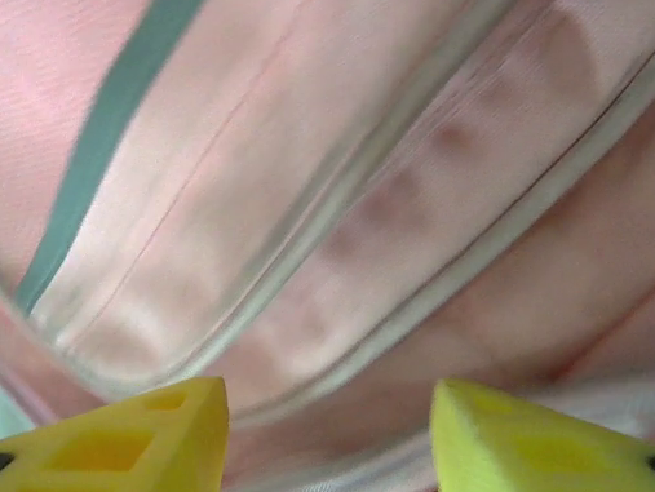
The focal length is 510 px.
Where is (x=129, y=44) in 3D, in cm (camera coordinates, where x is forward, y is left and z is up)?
(11.9, 4.8, 4.8)

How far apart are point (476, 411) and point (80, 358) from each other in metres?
0.127

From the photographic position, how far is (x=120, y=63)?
4.78 inches

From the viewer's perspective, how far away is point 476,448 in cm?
7.0

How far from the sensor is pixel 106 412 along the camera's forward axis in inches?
3.03

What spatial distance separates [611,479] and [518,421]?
0.015 m

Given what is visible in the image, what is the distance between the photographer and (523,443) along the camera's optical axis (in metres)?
0.072

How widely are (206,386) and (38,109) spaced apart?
0.104 meters

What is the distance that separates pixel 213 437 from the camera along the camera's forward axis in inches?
3.40

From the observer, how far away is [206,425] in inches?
3.19

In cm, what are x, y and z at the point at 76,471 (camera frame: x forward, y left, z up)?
(6.2, 3.0, -2.7)

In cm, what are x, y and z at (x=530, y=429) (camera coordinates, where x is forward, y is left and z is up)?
(7.3, -2.9, -2.6)

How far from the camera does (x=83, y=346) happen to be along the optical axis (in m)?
0.155

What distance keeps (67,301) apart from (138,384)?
0.111 feet

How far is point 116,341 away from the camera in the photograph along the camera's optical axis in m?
0.148

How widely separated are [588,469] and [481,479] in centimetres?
1.4

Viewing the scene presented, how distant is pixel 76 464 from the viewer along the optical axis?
0.070m

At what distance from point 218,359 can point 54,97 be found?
0.279 ft
